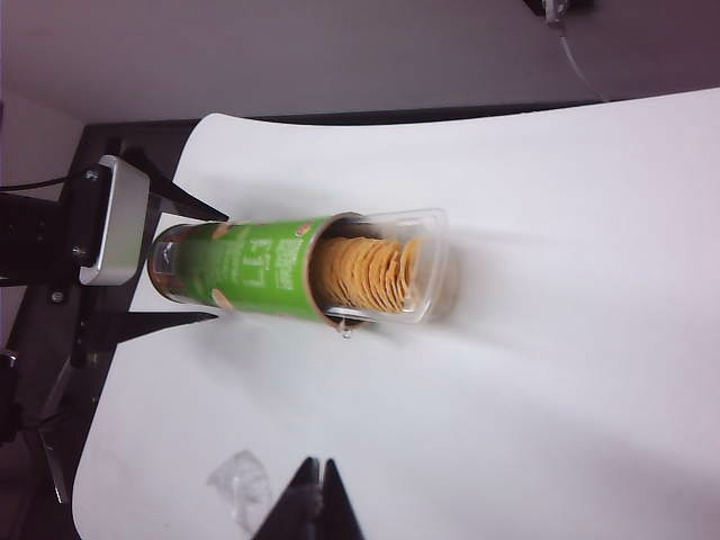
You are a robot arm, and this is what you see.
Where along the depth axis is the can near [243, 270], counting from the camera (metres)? Its depth is about 0.329 metres.
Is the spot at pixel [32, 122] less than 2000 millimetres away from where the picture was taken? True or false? false
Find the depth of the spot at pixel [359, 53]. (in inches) Depth: 40.6 inches.
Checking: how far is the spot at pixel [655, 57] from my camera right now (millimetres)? 740 millimetres, roughly.
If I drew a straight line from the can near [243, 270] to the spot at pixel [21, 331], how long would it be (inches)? About 111.2 inches apart.
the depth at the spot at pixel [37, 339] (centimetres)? 249.3 centimetres or so.
